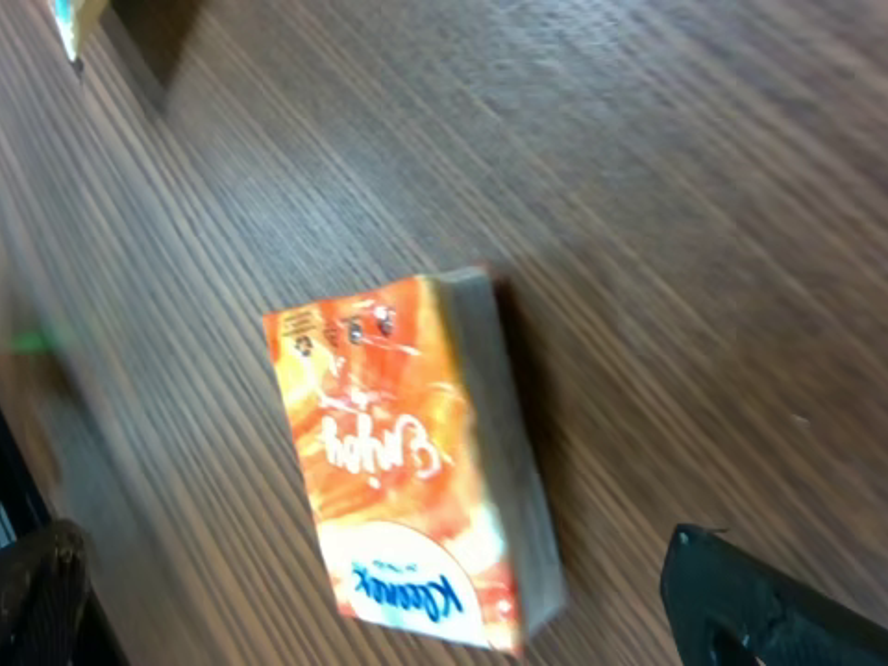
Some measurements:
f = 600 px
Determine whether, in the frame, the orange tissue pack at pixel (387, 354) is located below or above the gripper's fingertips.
above

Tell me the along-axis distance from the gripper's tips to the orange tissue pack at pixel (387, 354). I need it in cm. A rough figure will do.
3 cm

